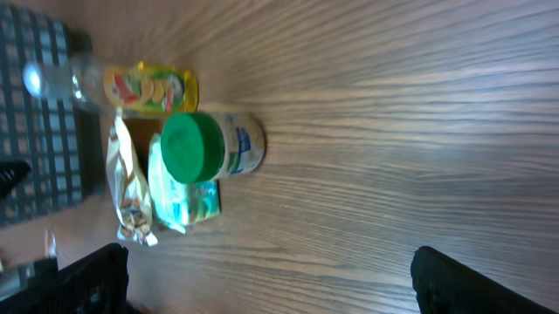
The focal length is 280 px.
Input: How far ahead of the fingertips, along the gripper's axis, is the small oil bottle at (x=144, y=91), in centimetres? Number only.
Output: 23.5
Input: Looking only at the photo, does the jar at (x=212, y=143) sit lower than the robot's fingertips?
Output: no
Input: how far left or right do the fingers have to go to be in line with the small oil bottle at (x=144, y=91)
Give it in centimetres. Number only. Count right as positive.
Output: -14.5
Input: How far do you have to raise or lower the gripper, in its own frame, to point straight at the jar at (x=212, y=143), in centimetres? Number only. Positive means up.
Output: -2.0
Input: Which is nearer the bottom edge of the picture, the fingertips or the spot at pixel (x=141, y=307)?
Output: the spot at pixel (x=141, y=307)
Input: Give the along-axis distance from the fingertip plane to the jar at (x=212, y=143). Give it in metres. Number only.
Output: 0.154
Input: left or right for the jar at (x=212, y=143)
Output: left
